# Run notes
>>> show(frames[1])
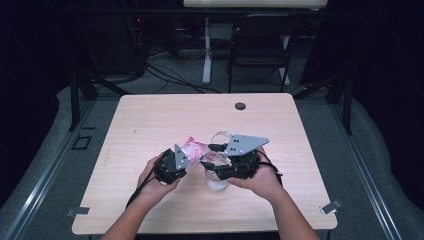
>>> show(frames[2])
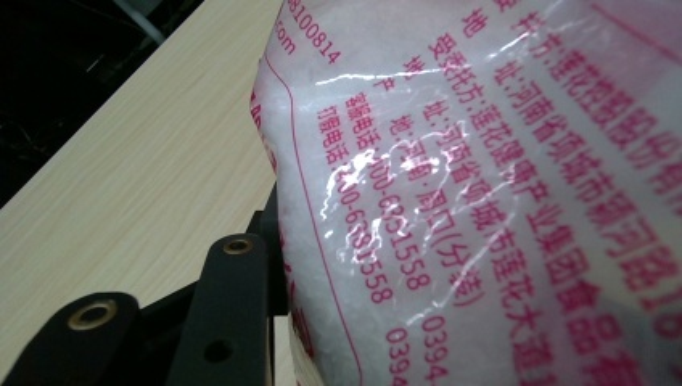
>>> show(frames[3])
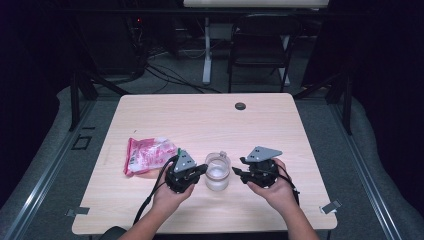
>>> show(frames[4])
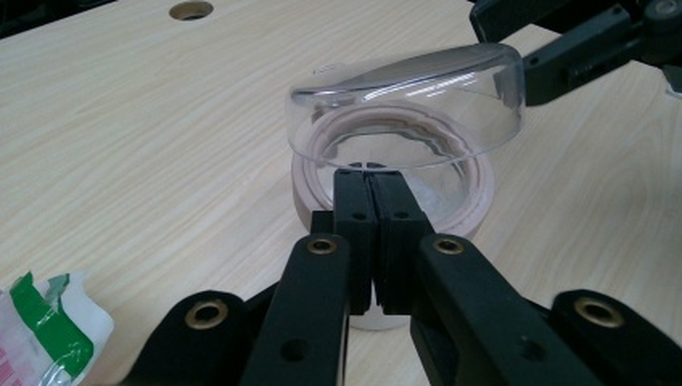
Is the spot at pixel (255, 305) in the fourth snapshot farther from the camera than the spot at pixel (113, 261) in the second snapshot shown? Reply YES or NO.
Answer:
NO.
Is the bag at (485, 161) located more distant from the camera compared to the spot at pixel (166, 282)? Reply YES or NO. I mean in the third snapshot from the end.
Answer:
NO.
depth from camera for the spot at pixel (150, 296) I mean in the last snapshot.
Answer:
197 mm.
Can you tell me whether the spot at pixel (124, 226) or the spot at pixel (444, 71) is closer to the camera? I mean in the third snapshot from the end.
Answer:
The spot at pixel (444, 71).
